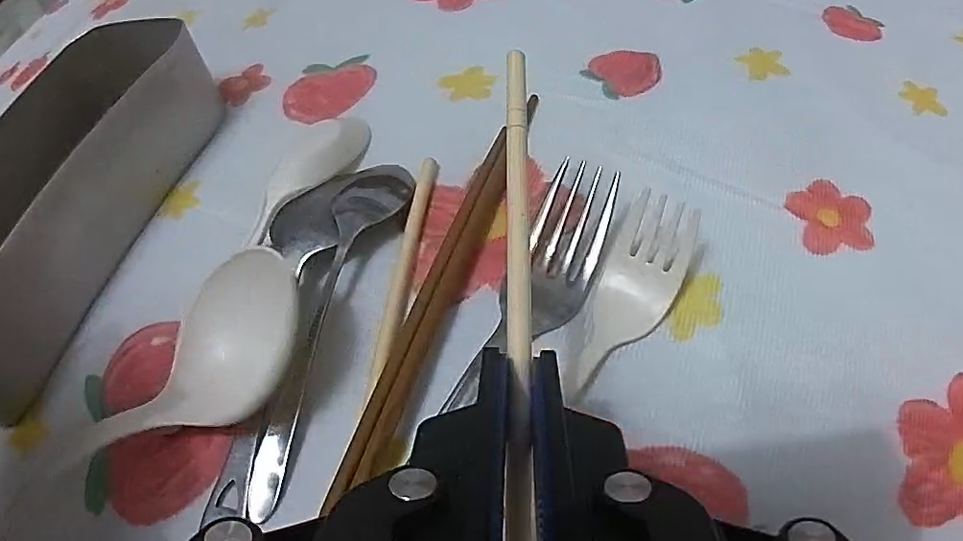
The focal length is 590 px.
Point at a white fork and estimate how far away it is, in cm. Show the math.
Location: (652, 249)
Edge pixels: (596, 287), (664, 317)
Apparent span = sqrt((664 - 596)**2 + (317 - 287)**2) = 74 px
Real span ~ 2.3 cm
Distance = focal length * real span / apparent span = 590 * 2.3 / 74 = 18.3 cm
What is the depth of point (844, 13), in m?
0.273
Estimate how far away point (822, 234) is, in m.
0.188
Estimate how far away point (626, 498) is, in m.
0.076
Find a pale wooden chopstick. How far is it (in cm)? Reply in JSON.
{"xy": [519, 271], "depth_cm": 14.0}
